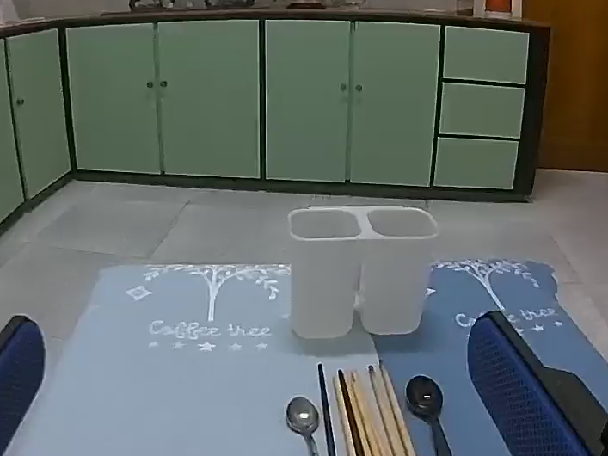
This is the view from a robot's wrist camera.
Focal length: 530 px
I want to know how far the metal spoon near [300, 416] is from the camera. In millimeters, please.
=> 416
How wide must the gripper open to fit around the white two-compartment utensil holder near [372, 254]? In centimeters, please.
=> 14.0
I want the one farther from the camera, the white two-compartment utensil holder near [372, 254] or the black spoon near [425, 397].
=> white two-compartment utensil holder
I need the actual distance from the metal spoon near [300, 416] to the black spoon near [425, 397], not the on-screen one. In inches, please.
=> 4.5
